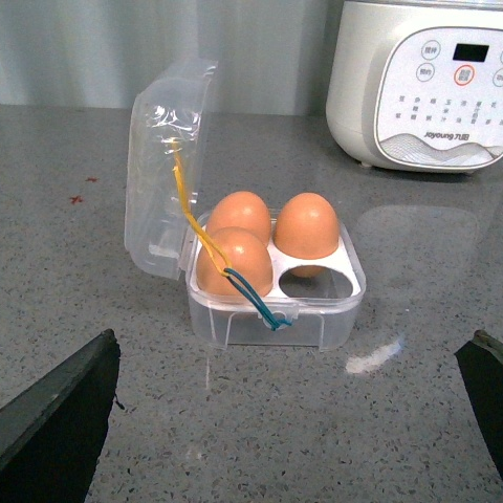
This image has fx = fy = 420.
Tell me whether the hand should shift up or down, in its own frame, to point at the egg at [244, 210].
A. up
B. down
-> B
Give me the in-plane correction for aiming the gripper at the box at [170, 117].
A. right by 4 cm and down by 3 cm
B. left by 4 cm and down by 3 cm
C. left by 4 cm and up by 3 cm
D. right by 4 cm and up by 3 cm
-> C
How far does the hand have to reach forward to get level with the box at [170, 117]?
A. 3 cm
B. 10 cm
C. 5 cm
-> B
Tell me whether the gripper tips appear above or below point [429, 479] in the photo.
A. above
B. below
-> A
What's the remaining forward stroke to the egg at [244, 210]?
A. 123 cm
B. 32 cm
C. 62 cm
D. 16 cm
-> D
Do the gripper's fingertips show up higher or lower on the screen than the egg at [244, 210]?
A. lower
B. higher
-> A
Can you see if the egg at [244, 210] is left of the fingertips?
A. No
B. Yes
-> B
